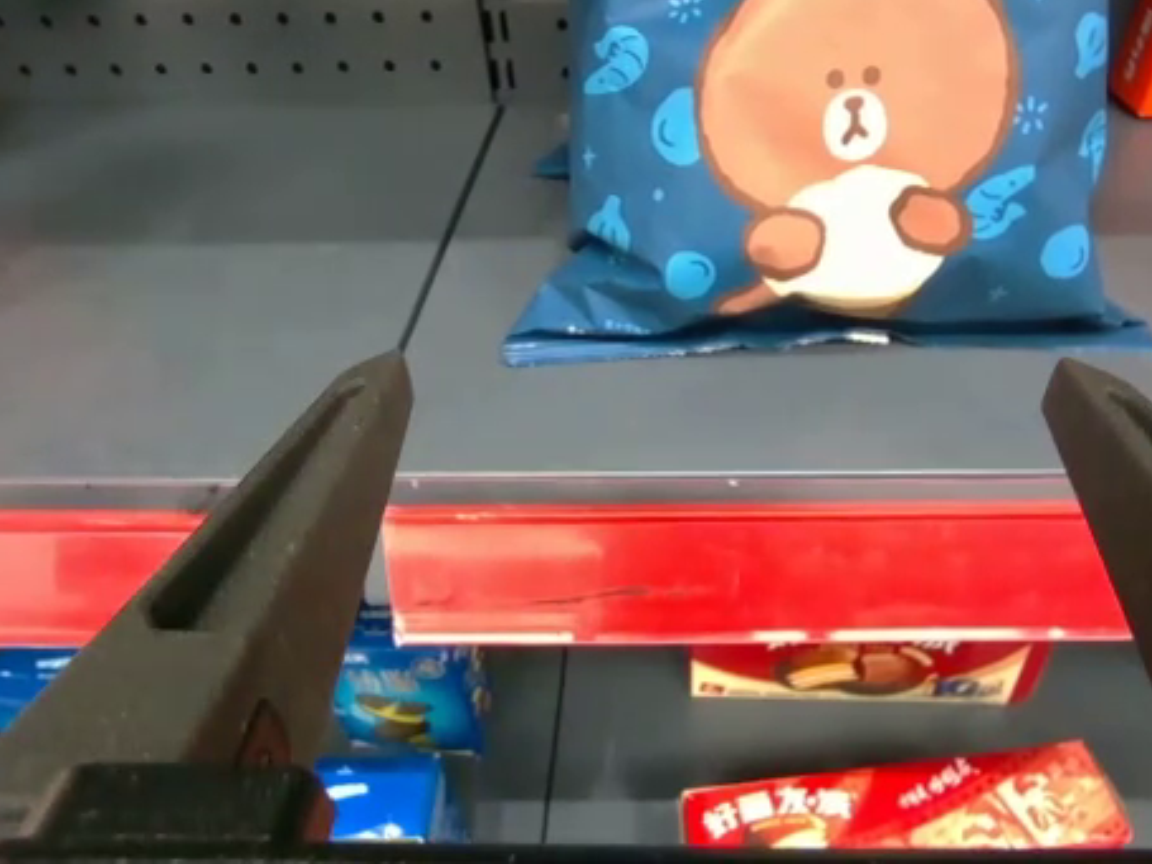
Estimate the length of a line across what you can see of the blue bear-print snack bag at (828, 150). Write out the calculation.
Actual span ≈ 16.7 cm
Edges: (570, 158), (1104, 142)
Apparent span = sqrt((1104 - 570)^2 + (158 - 142)^2) = 534 px
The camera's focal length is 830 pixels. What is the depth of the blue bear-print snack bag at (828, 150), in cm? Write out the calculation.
Depth = focal length * actual span / apparent span = 830 * 16.7 / 534 = 26.0 cm
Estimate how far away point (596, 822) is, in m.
0.55
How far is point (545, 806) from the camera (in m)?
0.56
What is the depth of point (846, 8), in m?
0.25
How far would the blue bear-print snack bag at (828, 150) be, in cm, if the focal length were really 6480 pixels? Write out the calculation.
Depth = focal length * actual span / apparent span = 6480 * 16.7 / 534 = 202.7 cm
